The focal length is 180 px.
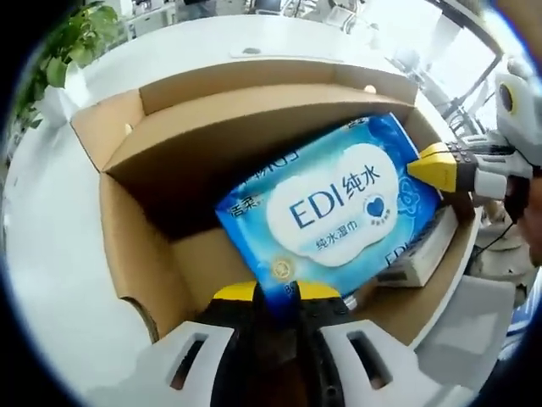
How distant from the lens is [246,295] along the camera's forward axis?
0.087 meters

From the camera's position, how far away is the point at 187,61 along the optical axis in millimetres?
239

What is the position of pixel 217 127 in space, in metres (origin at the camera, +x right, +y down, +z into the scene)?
(-0.031, -0.038, 0.082)

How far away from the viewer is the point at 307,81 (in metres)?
0.229

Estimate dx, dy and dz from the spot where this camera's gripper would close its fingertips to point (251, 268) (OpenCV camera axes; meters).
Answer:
(-0.015, -0.006, -0.011)

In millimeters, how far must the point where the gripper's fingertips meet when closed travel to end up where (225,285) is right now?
43

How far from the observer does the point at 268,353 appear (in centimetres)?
11.0

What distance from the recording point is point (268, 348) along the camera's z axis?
11.2cm

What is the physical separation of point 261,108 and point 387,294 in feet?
0.579

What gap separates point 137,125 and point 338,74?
0.291 m

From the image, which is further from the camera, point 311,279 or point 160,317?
point 311,279

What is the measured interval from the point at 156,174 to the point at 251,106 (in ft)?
0.225

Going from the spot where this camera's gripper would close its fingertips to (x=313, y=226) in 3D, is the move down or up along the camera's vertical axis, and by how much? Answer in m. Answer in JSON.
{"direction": "up", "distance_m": 0.034}

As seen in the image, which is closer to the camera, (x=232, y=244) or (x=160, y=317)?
(x=160, y=317)

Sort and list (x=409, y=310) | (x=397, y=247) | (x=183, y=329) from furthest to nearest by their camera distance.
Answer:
1. (x=397, y=247)
2. (x=409, y=310)
3. (x=183, y=329)

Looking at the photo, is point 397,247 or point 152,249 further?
point 397,247

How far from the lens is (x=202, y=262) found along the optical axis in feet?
0.434

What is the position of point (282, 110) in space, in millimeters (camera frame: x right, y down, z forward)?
(3, -52, 93)

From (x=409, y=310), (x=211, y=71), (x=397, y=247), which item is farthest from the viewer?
(x=211, y=71)

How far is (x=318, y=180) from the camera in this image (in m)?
0.119

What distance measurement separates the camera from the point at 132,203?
0.084 m

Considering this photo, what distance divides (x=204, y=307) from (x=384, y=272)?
6.24 inches

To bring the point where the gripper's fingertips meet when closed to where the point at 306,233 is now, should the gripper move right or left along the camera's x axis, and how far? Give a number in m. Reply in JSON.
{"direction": "right", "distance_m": 0.022}

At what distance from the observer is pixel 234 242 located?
0.119 meters

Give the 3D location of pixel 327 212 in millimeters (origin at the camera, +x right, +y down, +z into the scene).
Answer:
(33, 7, 117)

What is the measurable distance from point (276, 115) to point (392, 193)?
4.06 inches

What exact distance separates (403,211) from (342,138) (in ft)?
0.249
